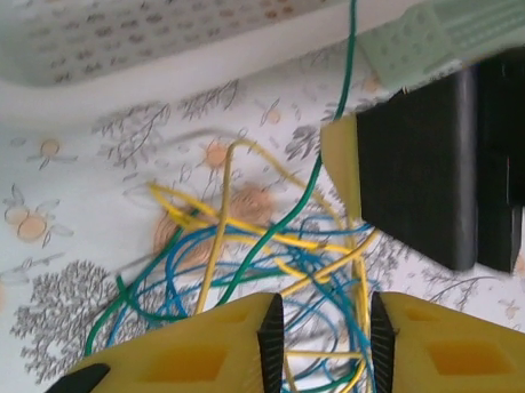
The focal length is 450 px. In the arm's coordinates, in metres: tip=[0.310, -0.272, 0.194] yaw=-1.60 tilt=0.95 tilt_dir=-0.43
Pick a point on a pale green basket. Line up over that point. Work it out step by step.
Pale green basket: at (496, 2)
Going straight down, the gripper lands at: (173, 326)
Gap right in the picture ~ 0.286 m
Gap up in the picture ~ 0.310 m
Picture right, in the arm's axes = (cos(yaw), sin(yaw)) = (cos(-1.60), sin(-1.60)) = (-0.029, -1.000)
Picture up, in the arm's axes = (-sin(yaw), cos(yaw)) = (1.000, -0.029)
Move = gap right * picture right + gap up * picture up = 0.286 * (-0.029, -1.000) + 0.310 * (1.000, -0.029) = (0.302, -0.295) m
Target = tip + move = (0.310, -0.272) + (0.302, -0.295) = (0.612, -0.567) m
Length of the move = sqrt(0.302**2 + (-0.295)**2) = 0.422 m
Lined up to begin with (within 0.02 m)? 0.422 >= 0.02, so no
